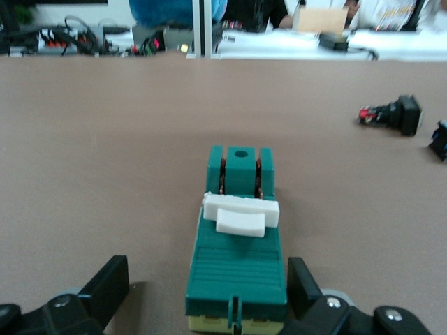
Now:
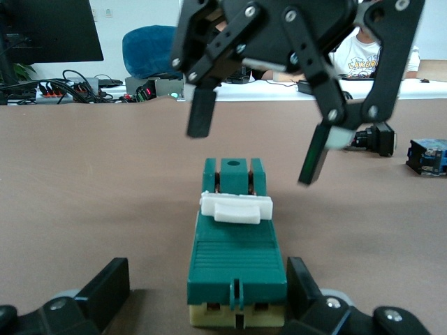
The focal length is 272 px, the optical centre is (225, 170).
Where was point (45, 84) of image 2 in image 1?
[47, 32]
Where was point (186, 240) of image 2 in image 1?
[189, 230]
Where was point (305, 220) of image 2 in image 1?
[313, 212]
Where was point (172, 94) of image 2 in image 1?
[182, 47]
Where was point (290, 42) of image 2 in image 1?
moved
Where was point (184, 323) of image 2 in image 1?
[183, 326]
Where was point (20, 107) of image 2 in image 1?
[22, 58]
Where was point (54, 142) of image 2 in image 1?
[58, 105]
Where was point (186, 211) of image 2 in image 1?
[190, 195]
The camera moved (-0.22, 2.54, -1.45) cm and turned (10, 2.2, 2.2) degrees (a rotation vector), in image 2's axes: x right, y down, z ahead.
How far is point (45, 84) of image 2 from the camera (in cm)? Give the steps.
Same point in image 1: (47, 32)
Lens distortion: small
With the camera's turn undone = (47, 32) rotated by (-10, -2.2, -2.2) degrees = (40, 91)
Disparity in y = 91 - 84 = 7 px, too small to triangulate
Estimated depth ~ 73.9 cm
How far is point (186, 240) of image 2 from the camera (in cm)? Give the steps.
Same point in image 1: (189, 230)
Lens distortion: small
With the camera's turn undone = (189, 230) rotated by (-10, -2.2, -2.2) degrees = (179, 285)
Disparity in y = 285 - 240 = 45 px
Pixels from centre = 285 - 170 = 115 px
Depth = (focal length * move down - pixels from centre * move ahead) / disparity = (272 * 2.54 - 115 * (-1.45)) / 45 = (690.88 - (-166.75)) / 45 = 857.63 / 45 = 19.1 cm
